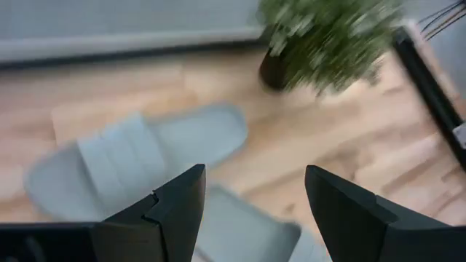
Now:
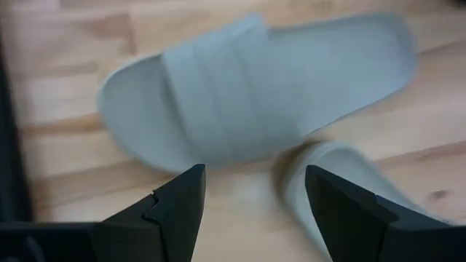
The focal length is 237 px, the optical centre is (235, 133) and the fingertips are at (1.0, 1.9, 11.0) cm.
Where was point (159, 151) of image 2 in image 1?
[76, 208]
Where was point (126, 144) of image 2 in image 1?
[47, 208]
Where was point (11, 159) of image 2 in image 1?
out of view
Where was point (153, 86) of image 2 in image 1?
[72, 165]
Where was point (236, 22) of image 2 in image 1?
[128, 118]
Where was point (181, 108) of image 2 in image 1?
[92, 174]
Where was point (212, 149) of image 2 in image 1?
[114, 198]
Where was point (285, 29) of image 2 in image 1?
[163, 117]
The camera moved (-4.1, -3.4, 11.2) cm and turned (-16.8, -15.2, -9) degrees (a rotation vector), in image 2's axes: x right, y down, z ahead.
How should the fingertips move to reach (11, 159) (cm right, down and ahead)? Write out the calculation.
Same point in image 1: out of view, so can't triangulate
Estimated depth ≈ 18.3 cm
Right of the camera ≈ -17.6 cm
Down from the camera ≈ 2.0 cm
From the fingertips = (right, down, depth) − fingertips = (-17.6, 2.0, 18.3) − (1.0, 1.9, 11.0) = (-18.6, 0.1, 7.3) cm
Between the fingers? no
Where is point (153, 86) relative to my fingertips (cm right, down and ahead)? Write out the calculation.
Same point in image 1: (72, 165)
Lens distortion: small
With the camera's turn undone = (72, 165) rotated by (16.8, 15.2, 9) degrees = (153, 77)
Shift in y = 77 − 86 = -9 px, too small to triangulate
Estimated depth ≈ 18.6 cm
Right of the camera = (x − centre x) × depth ÷ focal length = (153 − 235) × 18.6 ÷ 237 = -6.4 cm
Down from the camera = (y − centre y) × depth ÷ focal length = (86 − 133) × 18.6 ÷ 237 = -3.7 cm
From the fingertips = (right, down, depth) − fingertips = (-6.4, -3.7, 18.6) − (1.0, 1.9, 11.0) = (-7.4, -5.6, 7.6) cm
Between the fingers? no
